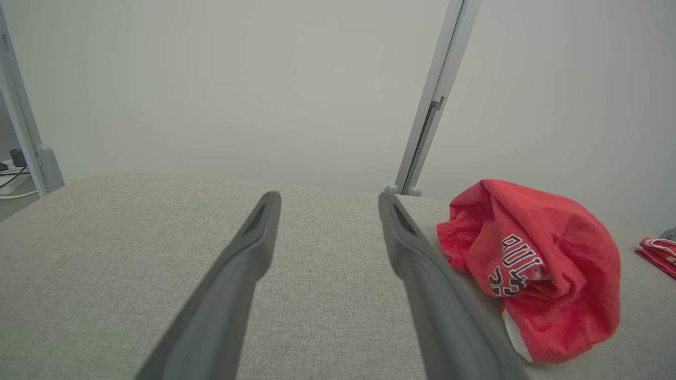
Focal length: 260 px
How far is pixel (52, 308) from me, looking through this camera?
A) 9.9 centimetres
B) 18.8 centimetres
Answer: B)
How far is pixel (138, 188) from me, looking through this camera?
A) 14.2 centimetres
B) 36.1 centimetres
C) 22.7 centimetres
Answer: B)
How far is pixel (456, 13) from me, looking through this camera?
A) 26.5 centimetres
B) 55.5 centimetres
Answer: B)
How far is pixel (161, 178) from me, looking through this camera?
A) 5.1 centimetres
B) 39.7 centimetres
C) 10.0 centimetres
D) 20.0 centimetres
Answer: B)
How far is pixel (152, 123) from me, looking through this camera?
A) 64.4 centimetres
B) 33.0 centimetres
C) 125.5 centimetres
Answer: A)
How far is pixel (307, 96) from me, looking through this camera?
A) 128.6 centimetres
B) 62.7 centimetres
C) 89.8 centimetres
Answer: B)
